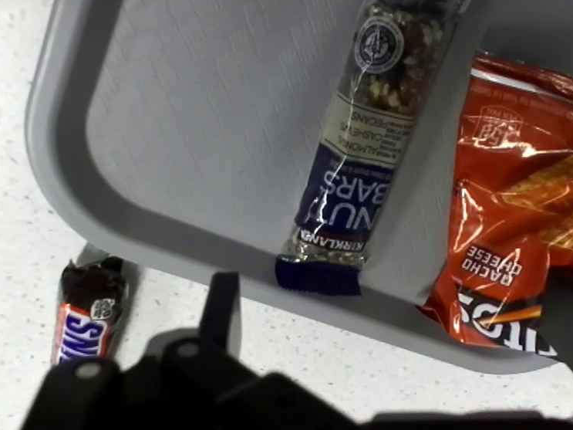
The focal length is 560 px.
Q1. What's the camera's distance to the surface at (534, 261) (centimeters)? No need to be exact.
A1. 23 centimeters.

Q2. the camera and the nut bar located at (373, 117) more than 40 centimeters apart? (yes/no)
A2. No.

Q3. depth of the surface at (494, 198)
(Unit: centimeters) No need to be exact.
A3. 24 centimeters.

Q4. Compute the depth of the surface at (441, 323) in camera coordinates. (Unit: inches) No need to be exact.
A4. 11 inches.

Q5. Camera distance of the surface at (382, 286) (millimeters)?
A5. 292 millimeters.

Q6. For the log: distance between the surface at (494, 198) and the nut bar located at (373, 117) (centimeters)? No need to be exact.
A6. 6 centimeters.

